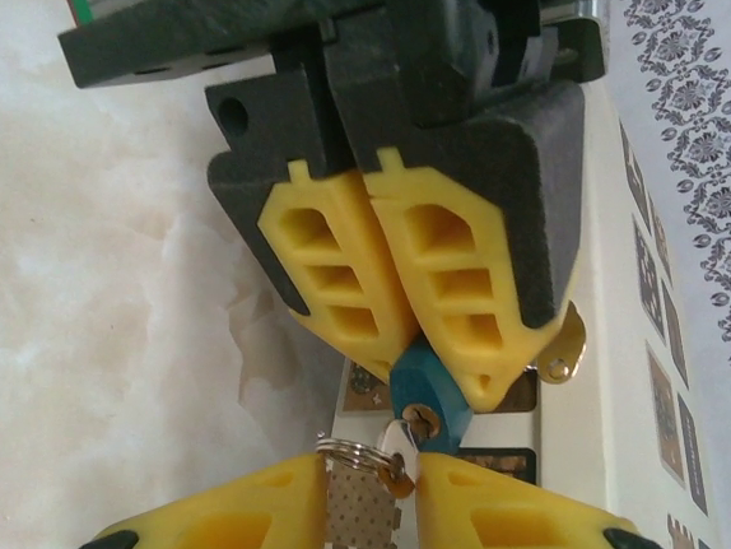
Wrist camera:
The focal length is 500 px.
Q: what is distance of the spot at pixel (405, 440) to the camera
(in millimetres) Tell me briefly.
A: Around 99 mm.
Q: What distance separates the spot at pixel (80, 13) from the camera (millimetres)? Tell me briefly.
A: Approximately 79 mm.
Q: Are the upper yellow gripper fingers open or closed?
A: Nearly closed
Q: Please determine whether the spot at pixel (127, 164) is closer to the camera than the key @ (401, 454). Write 1 for yes and 0 for no.
A: 0
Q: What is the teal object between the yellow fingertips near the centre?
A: Padlock
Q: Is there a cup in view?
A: No, there is no cup in view.
